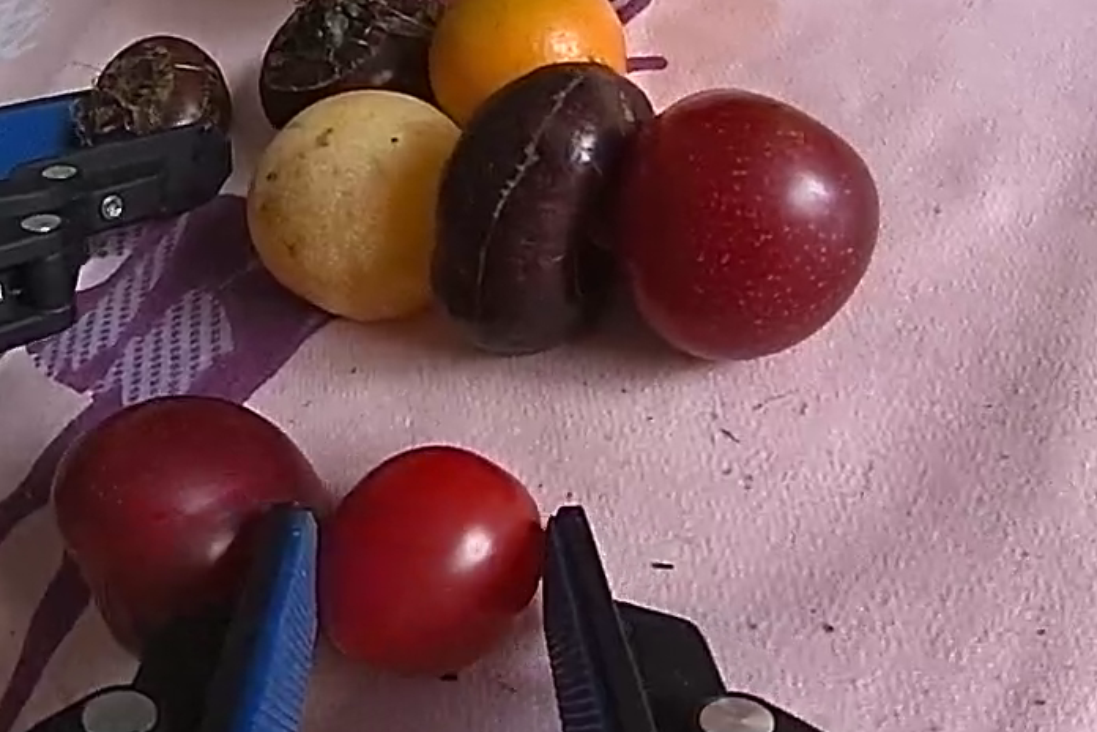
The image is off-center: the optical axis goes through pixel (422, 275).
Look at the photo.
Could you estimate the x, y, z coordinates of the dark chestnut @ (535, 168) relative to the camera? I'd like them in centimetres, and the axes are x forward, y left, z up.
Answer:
(13.5, -1.4, 1.8)
